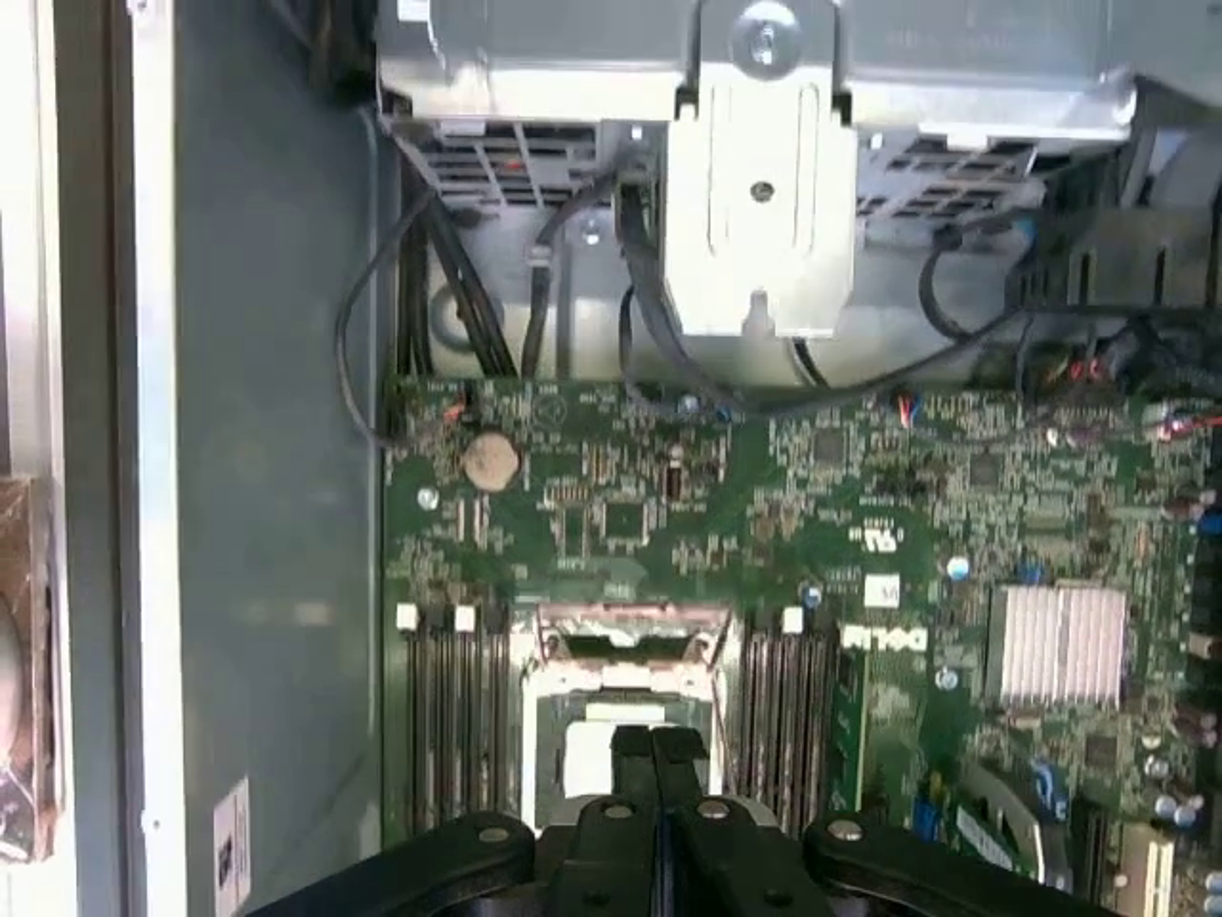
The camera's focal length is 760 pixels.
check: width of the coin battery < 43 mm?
yes
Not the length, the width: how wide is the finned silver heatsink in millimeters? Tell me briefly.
The finned silver heatsink is roughly 46 mm across.
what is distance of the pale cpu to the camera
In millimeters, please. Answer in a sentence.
As far as I can tell, the pale cpu is 277 mm from the camera.
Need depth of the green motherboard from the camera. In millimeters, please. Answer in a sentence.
In this image, the depth of the green motherboard is roughly 280 mm.
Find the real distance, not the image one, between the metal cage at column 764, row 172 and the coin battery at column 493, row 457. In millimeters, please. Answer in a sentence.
The metal cage and the coin battery are 135 mm apart.
